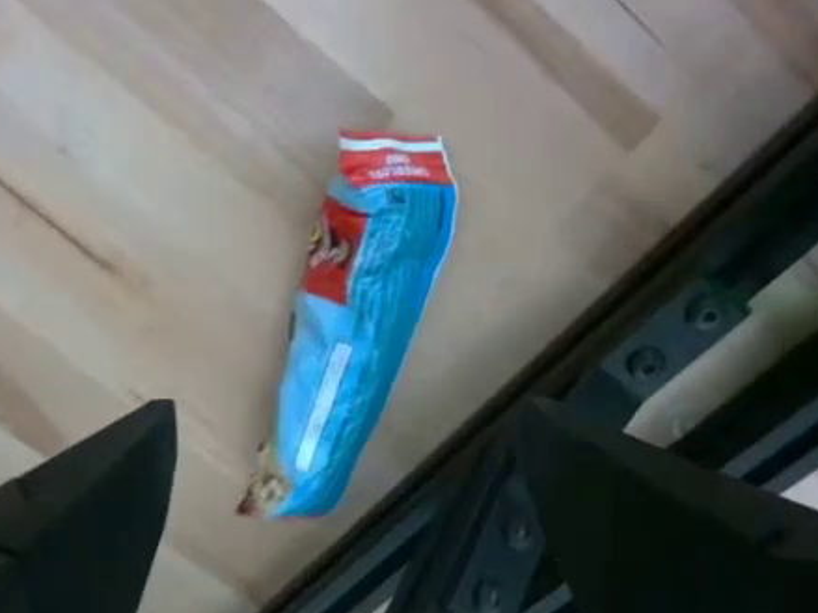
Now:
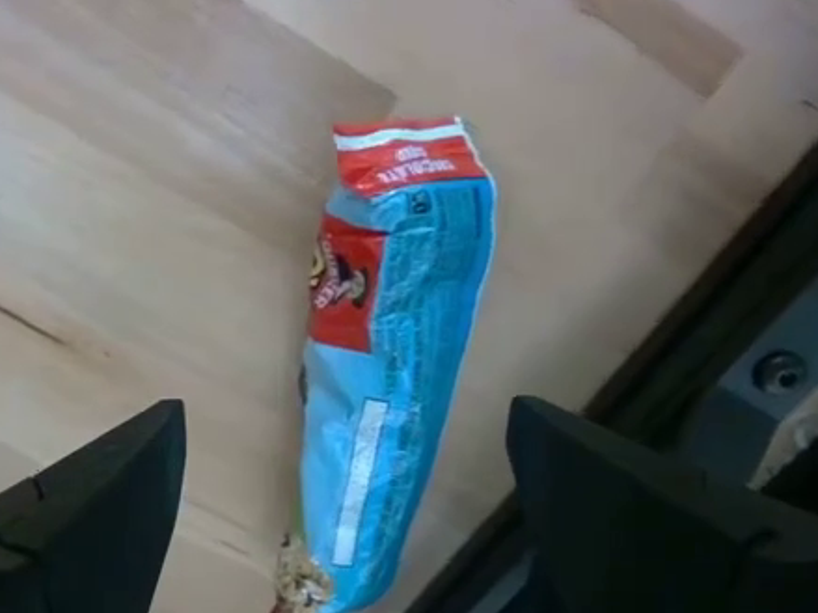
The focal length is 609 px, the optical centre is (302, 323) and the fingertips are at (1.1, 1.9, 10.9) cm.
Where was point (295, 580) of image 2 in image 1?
[263, 478]
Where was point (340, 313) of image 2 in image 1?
[327, 272]
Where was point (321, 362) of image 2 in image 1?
[307, 308]
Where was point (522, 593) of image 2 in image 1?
[422, 531]
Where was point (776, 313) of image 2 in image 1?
[647, 319]
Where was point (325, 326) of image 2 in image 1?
[314, 281]
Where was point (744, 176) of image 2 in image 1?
[653, 214]
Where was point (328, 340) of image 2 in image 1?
[315, 292]
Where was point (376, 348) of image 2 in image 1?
[350, 302]
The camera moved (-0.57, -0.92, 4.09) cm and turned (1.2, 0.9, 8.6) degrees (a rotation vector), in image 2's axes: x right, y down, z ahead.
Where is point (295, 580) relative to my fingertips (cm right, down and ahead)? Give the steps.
In image 1: (263, 478)
Lens distortion: small
Corrected for the turn = (263, 478) rotated by (-1.2, -0.9, -8.6) degrees = (278, 497)
Disparity in y = 497 - 580 = -83 px
Pixels from centre = 497 - 323 = 174 px
Depth = (focal length * move down - pixels from centre * move ahead) / disparity = (609 * (-0.92) - 174 * 4.09) / (-83) = (-560.28 - 711.66) / (-83) = -1271.94 / (-83) = 15.3 cm
Right of the camera = (x - centre x) * depth / focal length = (295 - 302) * 15.3 / 609 = -0.2 cm
Down from the camera = (y - centre y) * depth / focal length = (580 - 323) * 15.3 / 609 = 6.5 cm
Offset = (right, down, depth) - fingertips = (-0.2, 6.5, 15.3) - (1.1, 1.9, 10.9) = (-1.3, 4.6, 4.4) cm
Would closing now pinch that exact spot? no
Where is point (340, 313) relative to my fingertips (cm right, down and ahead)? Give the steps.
In image 1: (327, 272)
Lens distortion: small
Corrected for the turn = (327, 272) rotated by (-1.2, -0.9, -8.6) degrees = (310, 282)
Disparity in y = 282 - 313 = -31 px
Pixels from centre = 282 - 323 = -41 px
Depth = (focal length * move down - pixels from centre * move ahead) / disparity = (609 * (-0.92) - (-41) * 4.09) / (-31) = (-560.28 - (-167.69)) / (-31) = -392.59 / (-31) = 12.7 cm
Right of the camera = (x - centre x) * depth / focal length = (340 - 302) * 12.7 / 609 = 0.8 cm
Down from the camera = (y - centre y) * depth / focal length = (313 - 323) * 12.7 / 609 = -0.2 cm
Offset = (right, down, depth) - fingertips = (0.8, -0.2, 12.7) - (1.1, 1.9, 10.9) = (-0.3, -2.1, 1.8) cm
Would closing now pinch that exact spot? no
